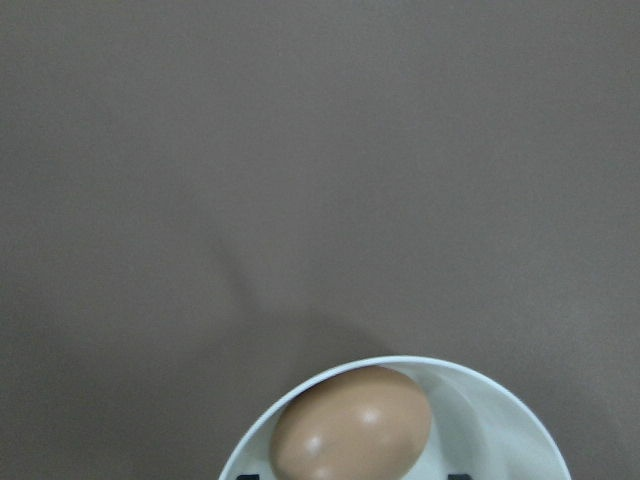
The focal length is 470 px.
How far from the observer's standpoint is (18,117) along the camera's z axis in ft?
0.603

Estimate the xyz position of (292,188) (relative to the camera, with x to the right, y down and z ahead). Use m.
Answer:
(-0.012, -0.023, 0.193)

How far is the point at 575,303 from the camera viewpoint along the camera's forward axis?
203mm

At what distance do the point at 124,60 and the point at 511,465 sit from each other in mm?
219

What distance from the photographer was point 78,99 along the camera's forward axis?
0.186 metres

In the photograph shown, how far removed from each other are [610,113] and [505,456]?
155mm

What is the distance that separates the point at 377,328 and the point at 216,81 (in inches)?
4.82

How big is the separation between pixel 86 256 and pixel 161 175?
44 mm

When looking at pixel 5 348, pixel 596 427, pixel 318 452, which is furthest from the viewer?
pixel 596 427

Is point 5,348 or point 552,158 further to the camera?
point 552,158

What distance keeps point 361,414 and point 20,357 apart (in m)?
0.134

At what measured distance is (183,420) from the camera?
0.186 m

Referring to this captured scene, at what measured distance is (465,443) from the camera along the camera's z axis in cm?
18.1

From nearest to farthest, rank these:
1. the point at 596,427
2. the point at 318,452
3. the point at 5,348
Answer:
1. the point at 318,452
2. the point at 5,348
3. the point at 596,427

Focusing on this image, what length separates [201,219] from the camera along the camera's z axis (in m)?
0.189

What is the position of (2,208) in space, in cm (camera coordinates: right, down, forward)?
(-12.5, -1.3, 18.2)

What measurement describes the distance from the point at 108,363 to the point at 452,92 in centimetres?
18.2

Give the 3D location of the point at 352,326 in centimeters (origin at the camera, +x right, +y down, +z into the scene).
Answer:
(1.3, 3.5, 19.4)

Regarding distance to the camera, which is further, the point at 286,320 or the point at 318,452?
the point at 286,320

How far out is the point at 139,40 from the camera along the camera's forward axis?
0.622ft

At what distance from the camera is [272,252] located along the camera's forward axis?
19.2cm

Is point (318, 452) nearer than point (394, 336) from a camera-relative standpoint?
Yes

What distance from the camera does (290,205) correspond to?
0.193m
